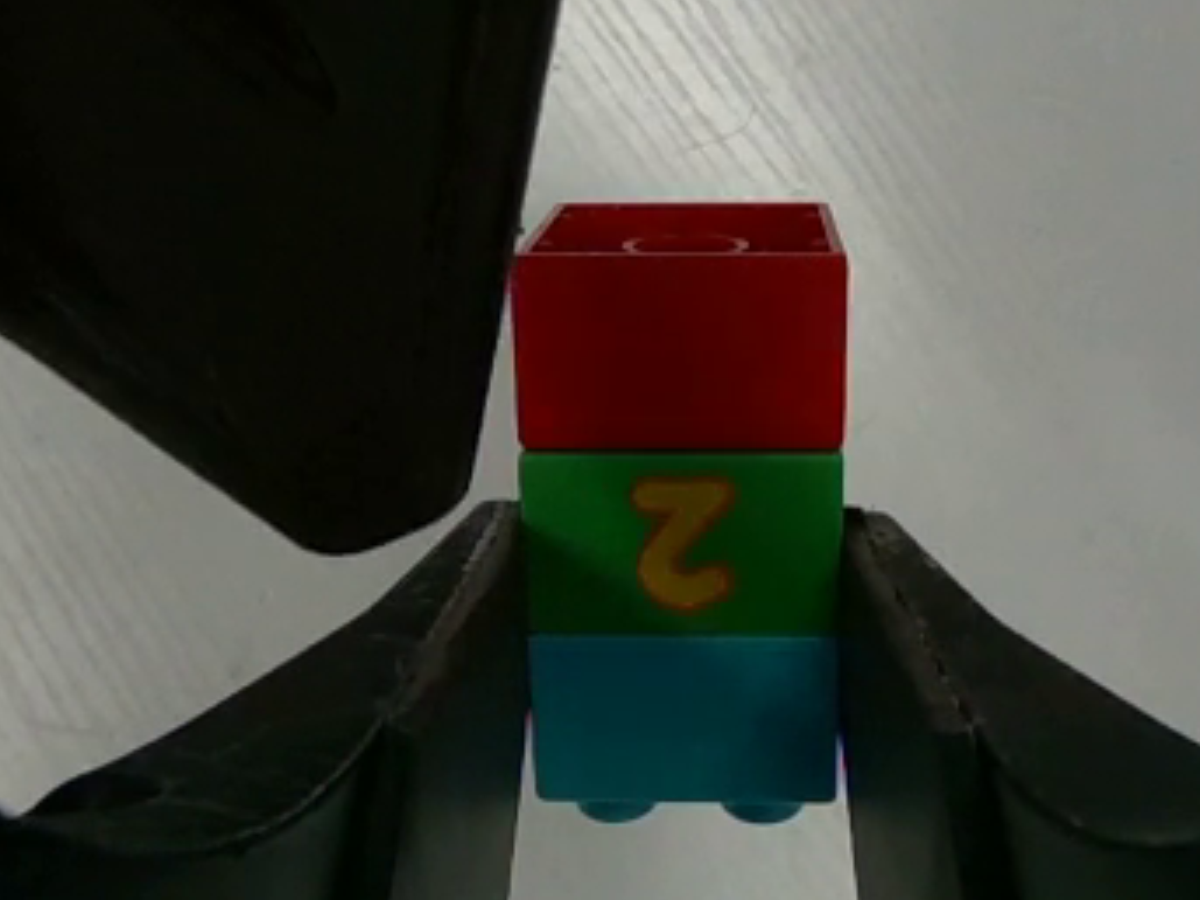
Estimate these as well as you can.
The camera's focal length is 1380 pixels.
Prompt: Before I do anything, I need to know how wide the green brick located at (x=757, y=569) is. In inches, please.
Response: It's about 0.7 inches across.

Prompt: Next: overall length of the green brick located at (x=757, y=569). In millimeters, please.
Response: That's around 30 millimeters.

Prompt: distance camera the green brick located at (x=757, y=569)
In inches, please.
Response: I'd estimate 5.3 inches.

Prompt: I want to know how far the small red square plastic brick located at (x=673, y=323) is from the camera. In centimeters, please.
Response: 13.0 centimeters or so.

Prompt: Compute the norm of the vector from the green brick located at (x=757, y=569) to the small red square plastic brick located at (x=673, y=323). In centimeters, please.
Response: Around 2.6 centimeters, point to point.

